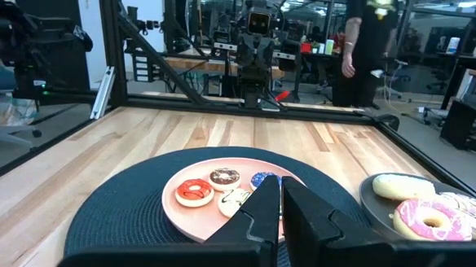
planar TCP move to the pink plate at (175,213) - Left by 114 millimetres, then down by 135 millimetres
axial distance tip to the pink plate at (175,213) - 178 millimetres
